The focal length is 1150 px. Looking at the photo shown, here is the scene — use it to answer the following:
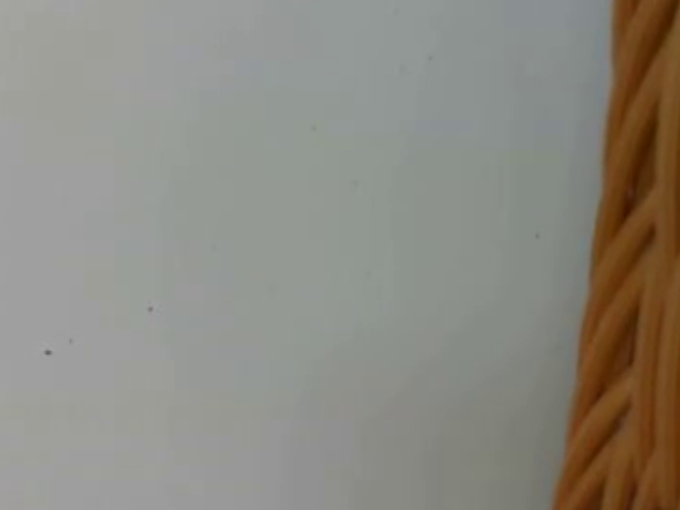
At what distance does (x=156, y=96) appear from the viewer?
0.725 ft

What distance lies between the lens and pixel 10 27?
0.677ft

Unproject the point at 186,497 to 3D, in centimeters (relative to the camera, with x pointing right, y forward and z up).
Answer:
(-3.3, 24.5, -5.2)

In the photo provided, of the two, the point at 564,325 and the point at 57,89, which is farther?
the point at 564,325

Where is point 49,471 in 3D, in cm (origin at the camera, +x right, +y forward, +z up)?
(-5.8, 23.0, -4.3)

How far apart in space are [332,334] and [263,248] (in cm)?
2.7

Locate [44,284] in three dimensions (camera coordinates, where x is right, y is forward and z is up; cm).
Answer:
(-5.7, 22.0, -0.6)

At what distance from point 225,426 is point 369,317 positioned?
4.0 centimetres

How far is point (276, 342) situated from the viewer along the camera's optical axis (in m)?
0.25

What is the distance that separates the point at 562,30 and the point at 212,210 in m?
0.09

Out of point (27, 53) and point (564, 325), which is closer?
point (27, 53)

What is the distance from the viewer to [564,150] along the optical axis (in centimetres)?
26.6

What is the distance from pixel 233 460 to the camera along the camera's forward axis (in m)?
0.25

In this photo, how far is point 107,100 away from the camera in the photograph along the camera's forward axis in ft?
0.71

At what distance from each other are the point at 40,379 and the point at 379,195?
8.1 cm

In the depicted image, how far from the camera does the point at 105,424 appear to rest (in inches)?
9.15

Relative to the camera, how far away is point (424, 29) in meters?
0.24

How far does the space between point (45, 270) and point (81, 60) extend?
0.04m

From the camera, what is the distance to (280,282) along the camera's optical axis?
0.24 m
